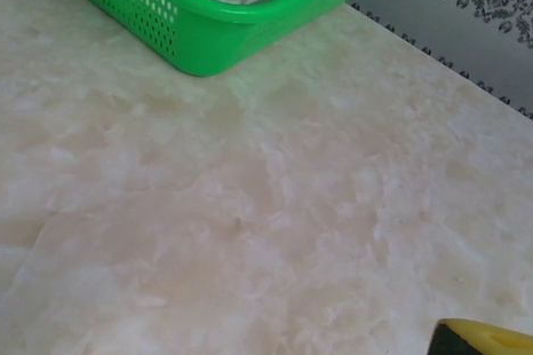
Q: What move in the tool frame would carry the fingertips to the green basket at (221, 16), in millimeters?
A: Right by 11 millimeters, then up by 31 millimeters, then forward by 274 millimeters
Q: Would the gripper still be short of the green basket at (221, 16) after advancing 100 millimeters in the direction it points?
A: Yes
